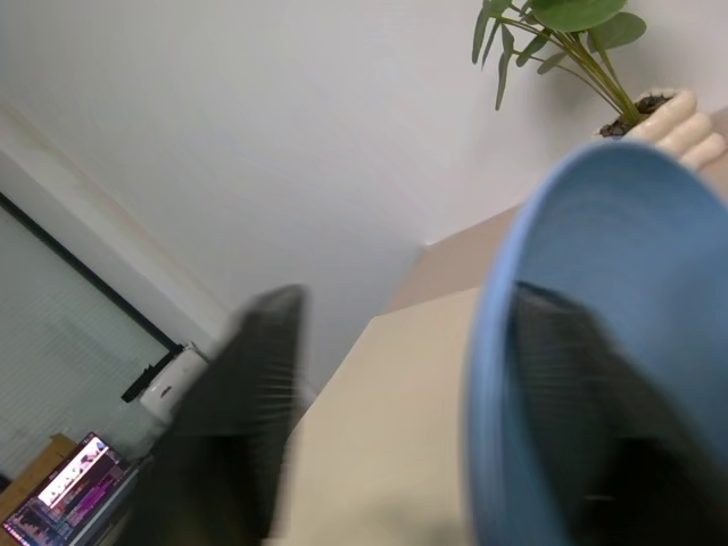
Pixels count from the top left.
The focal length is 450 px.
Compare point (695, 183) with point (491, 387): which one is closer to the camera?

point (491, 387)

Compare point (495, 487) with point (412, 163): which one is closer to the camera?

point (495, 487)

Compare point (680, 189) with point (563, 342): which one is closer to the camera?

point (563, 342)

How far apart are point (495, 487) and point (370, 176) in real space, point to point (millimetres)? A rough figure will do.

811 mm

